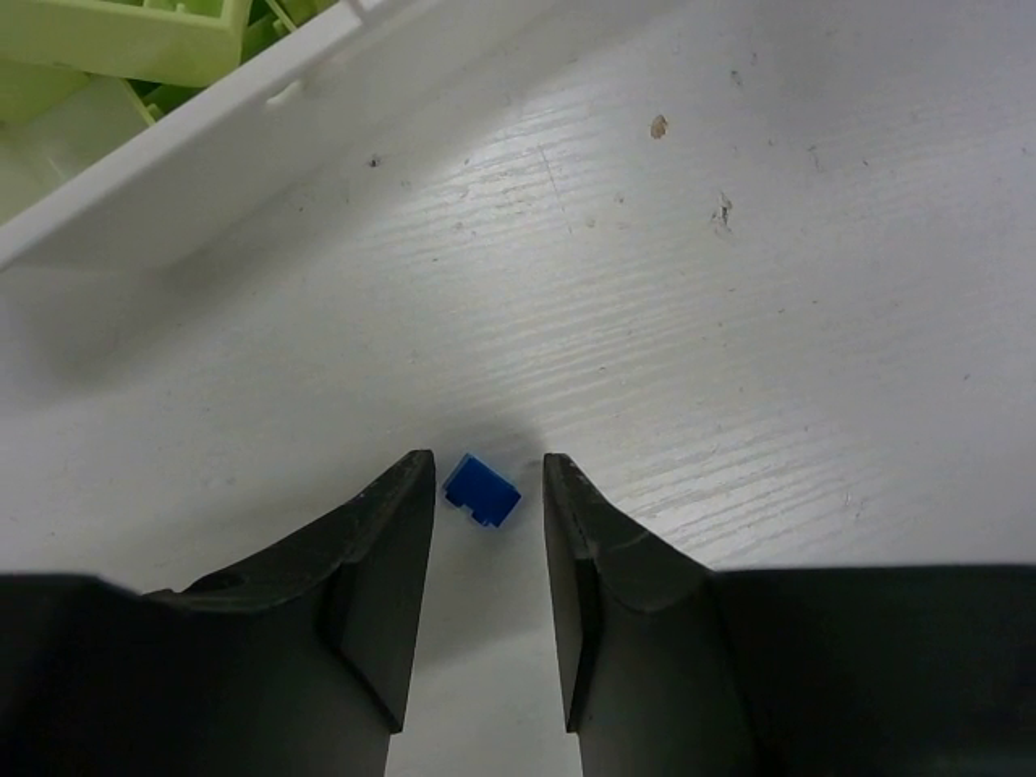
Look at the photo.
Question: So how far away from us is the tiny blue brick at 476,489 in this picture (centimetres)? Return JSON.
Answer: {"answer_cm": 15.0}

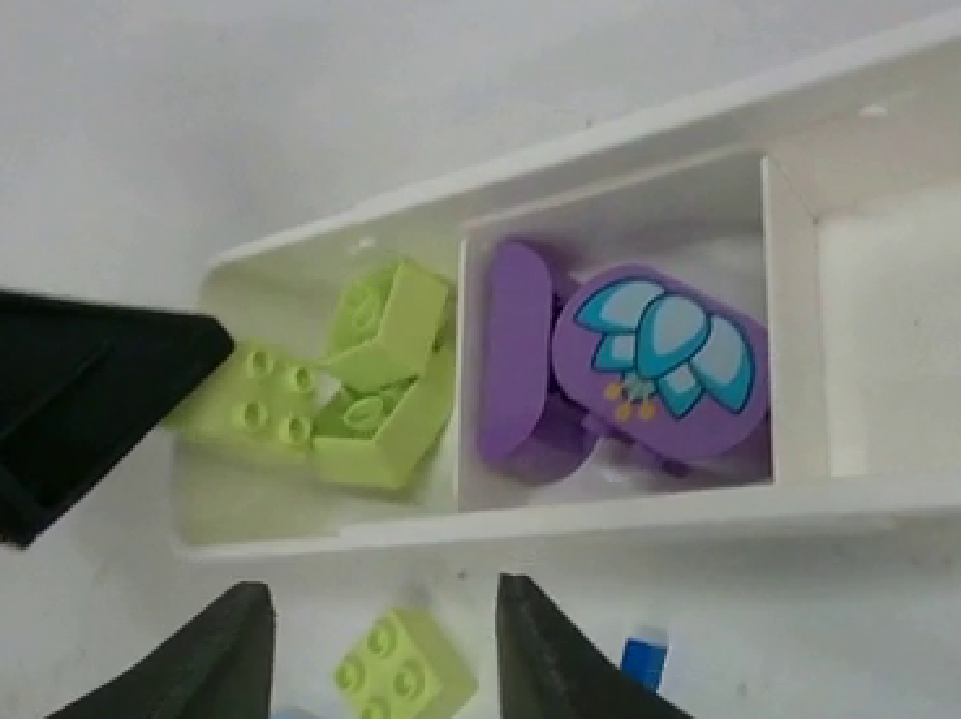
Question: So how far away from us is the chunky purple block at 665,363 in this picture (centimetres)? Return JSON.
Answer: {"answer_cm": 24.8}

